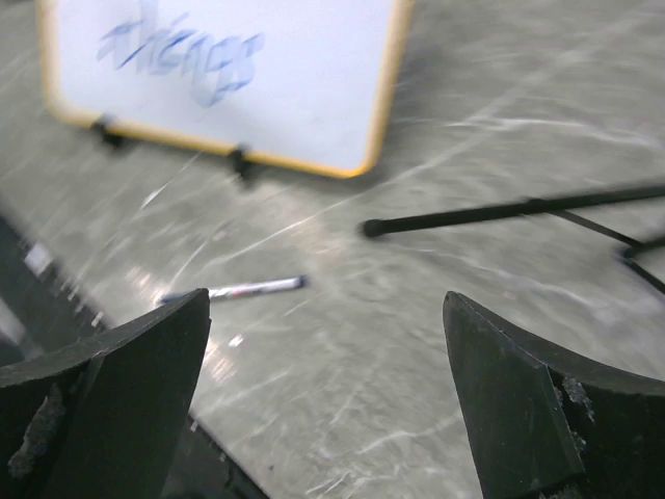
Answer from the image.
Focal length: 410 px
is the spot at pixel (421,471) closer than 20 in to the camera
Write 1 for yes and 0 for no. 1
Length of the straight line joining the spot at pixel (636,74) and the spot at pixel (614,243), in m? Approximately 0.198 m.
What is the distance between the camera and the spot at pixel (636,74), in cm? Approximately 44.1 cm.
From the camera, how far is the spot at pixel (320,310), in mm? Approximately 391 mm.
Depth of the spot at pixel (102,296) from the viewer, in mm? Approximately 403 mm.
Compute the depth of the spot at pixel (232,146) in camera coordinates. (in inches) Approximately 15.9 in.
